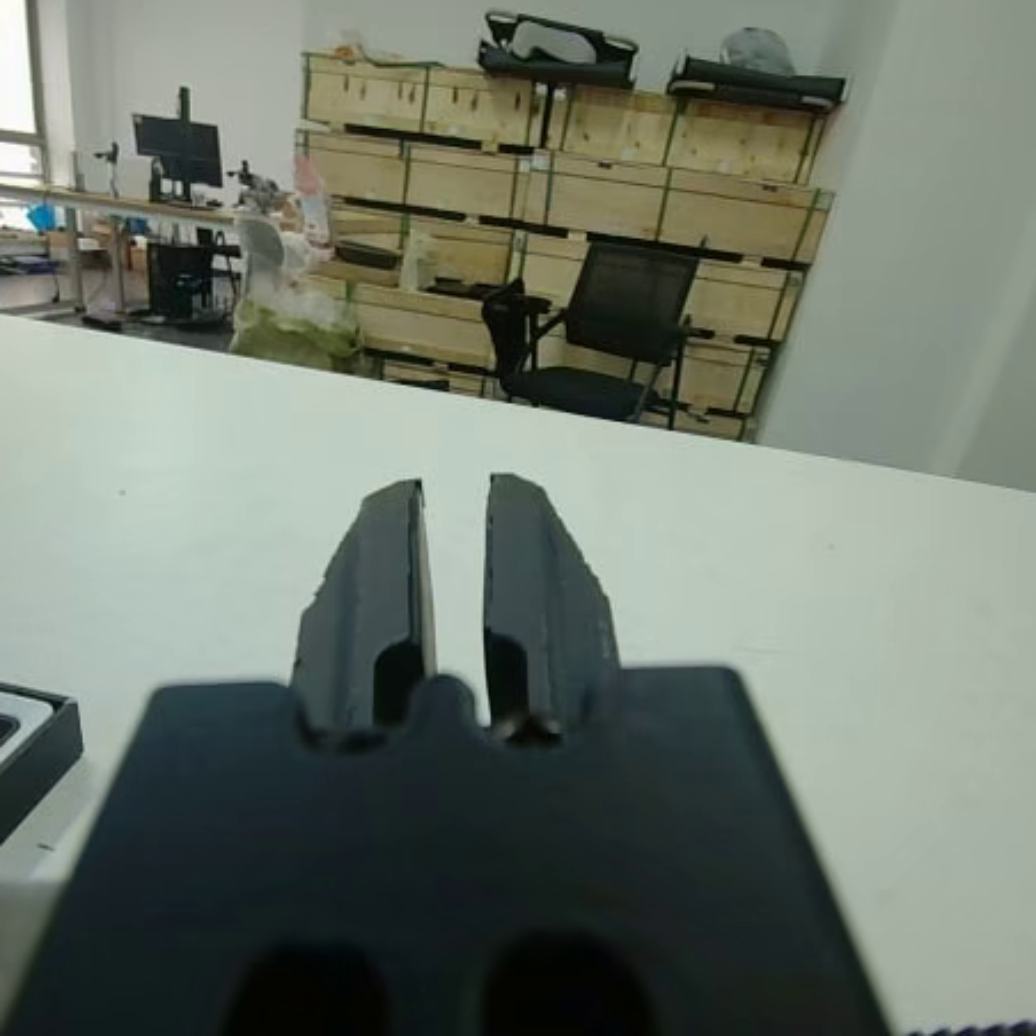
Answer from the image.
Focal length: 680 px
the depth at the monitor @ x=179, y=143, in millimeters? About 3451 millimeters from the camera.
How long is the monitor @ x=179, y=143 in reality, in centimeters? It's 42.4 centimeters long.
